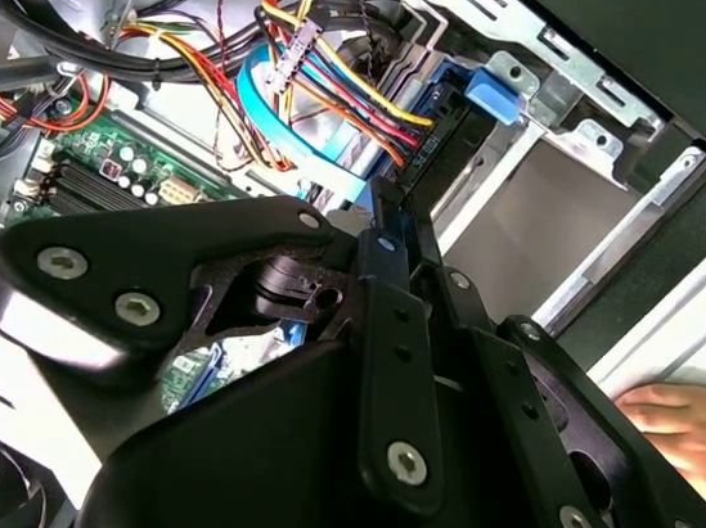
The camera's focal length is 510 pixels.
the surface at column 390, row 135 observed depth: 16 centimeters
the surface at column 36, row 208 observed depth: 31 centimeters
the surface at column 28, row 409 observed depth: 7 centimeters
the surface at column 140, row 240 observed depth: 8 centimeters
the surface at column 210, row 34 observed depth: 26 centimeters
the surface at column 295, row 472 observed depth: 7 centimeters
